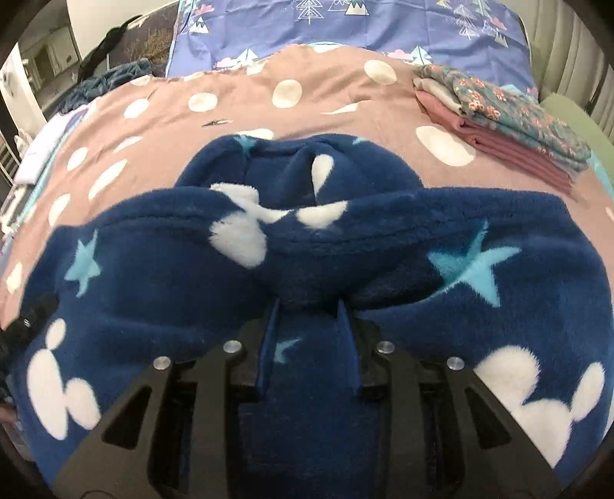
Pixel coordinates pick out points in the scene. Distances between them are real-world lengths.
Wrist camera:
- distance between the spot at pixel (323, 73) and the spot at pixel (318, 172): 16.0 inches
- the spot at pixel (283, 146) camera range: 6.0 inches
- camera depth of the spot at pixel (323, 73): 15.3 inches
